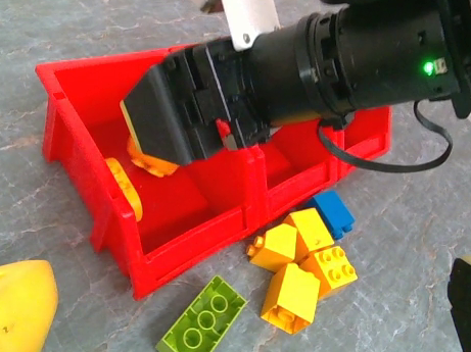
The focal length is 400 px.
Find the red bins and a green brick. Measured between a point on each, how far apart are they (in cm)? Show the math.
Red bins: at (188, 242), depth ≈ 29.3 cm
Green brick: at (198, 324), depth ≈ 27.9 cm
Gap across the image ≈ 5.5 cm
Depth gap = 29.3 - 27.9 = 1.4 cm
Distance = sqrt(gap across the image^2 + depth gap^2) = sqrt(5.5^2 + 1.4^2) = 5.7 cm
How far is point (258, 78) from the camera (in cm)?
21.7
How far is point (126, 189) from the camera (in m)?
0.321
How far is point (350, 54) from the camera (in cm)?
18.9
